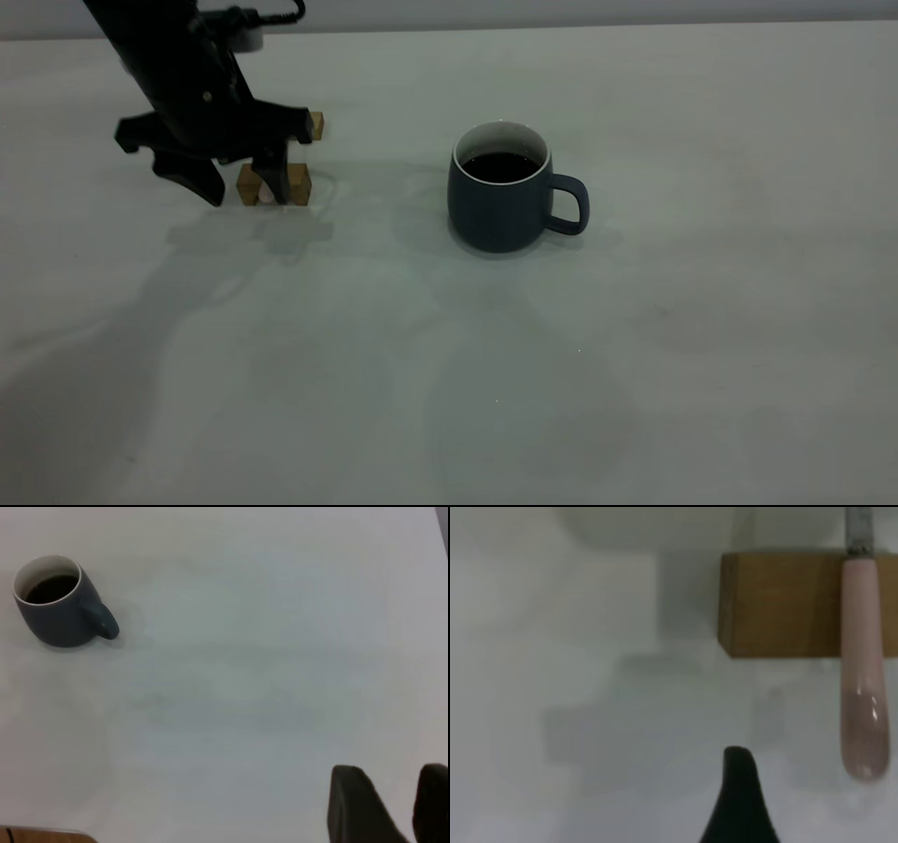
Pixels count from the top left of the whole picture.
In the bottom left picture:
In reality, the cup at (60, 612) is 9.6 cm wide.
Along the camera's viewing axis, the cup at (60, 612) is 50.6 cm out.
